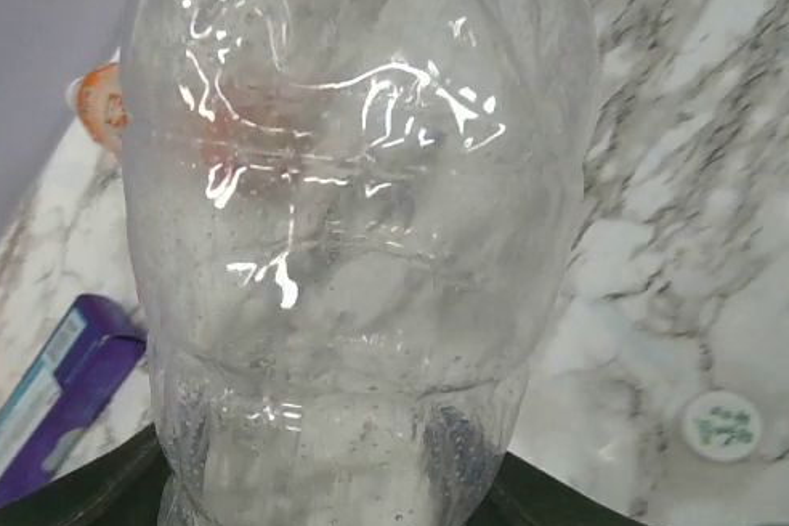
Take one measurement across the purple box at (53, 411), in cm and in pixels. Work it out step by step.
True span ≈ 5.8 cm
Opposite edges: (16, 386), (82, 432)
Span in pixels = sqrt((82 - 16)^2 + (432 - 386)^2) = 80 px
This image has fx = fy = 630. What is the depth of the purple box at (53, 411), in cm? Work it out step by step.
Depth = focal length * true span / span in pixels = 630 * 5.8 / 80 = 45.7 cm
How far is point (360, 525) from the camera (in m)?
0.081
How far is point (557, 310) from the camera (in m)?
0.313
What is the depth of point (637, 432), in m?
0.285
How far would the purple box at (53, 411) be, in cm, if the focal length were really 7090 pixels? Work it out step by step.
Depth = focal length * true span / span in pixels = 7090 * 5.8 / 80 = 514.0 cm
